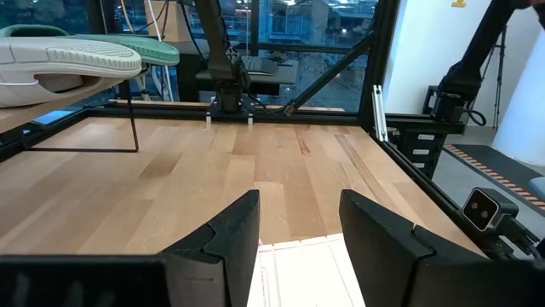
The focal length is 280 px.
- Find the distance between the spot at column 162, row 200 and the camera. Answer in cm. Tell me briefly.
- Maybe 39.9 centimeters.
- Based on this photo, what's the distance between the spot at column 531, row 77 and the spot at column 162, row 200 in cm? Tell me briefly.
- Around 315.0 centimeters.
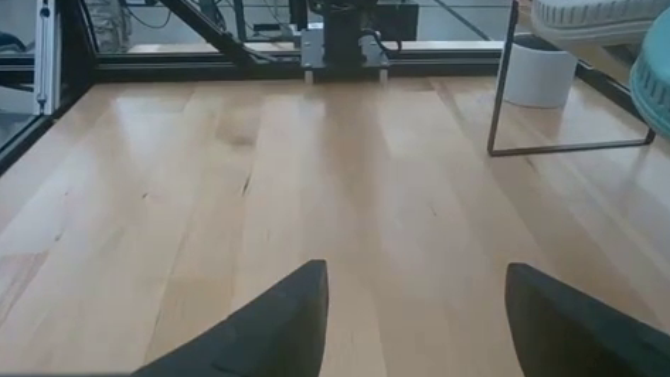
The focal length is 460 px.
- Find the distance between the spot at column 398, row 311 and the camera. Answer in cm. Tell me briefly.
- Maybe 31.1 centimeters.
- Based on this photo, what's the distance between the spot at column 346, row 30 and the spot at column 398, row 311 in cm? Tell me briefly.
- Around 46.6 centimeters.
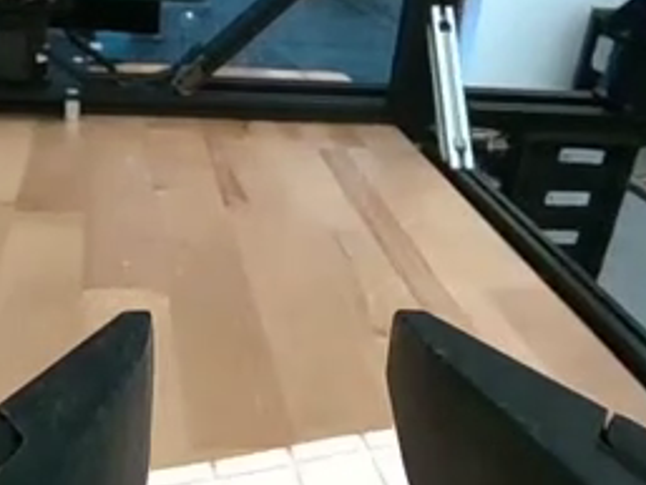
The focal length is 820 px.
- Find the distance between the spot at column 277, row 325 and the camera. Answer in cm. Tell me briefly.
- Maybe 44.8 centimeters.
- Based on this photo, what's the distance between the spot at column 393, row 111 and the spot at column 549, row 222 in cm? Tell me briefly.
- Around 19.7 centimeters.
